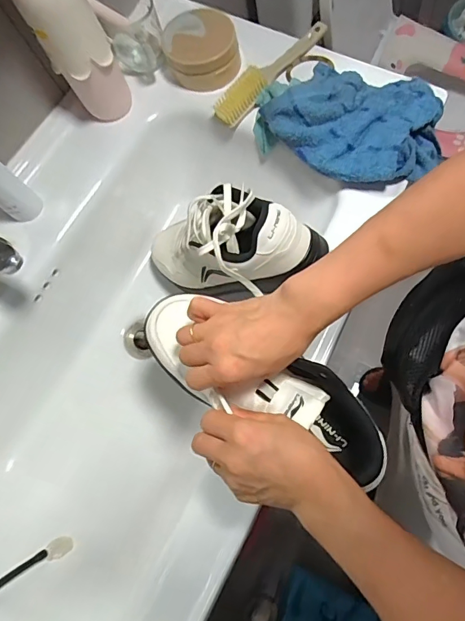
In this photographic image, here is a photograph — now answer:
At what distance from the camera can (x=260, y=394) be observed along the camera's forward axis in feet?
1.405

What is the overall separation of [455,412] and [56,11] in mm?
596

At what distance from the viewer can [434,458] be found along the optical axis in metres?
0.340

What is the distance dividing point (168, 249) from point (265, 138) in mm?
208

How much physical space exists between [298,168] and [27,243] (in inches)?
14.75

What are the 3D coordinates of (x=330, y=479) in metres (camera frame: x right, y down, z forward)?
(0.080, 0.130, 0.341)

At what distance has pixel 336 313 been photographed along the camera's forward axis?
1.136ft

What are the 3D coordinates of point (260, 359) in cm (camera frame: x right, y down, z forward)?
(2.8, 3.9, 36.9)

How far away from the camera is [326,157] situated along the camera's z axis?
554mm

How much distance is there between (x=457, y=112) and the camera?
3.655 feet

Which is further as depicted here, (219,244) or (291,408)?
(219,244)

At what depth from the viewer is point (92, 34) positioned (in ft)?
1.817

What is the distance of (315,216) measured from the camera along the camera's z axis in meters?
0.637

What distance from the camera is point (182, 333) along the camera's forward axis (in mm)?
413

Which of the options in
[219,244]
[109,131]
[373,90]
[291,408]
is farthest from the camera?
[109,131]

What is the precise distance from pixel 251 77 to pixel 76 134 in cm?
27.1

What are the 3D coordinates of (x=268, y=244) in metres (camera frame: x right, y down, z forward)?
(0.045, -0.074, 0.483)

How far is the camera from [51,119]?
26.42 inches

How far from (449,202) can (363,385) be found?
40.08 inches

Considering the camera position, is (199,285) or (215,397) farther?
(199,285)

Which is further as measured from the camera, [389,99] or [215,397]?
[389,99]

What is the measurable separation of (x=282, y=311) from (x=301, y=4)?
83.0 cm

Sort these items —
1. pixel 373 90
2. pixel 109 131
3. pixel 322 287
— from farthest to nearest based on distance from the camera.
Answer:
pixel 109 131 → pixel 373 90 → pixel 322 287
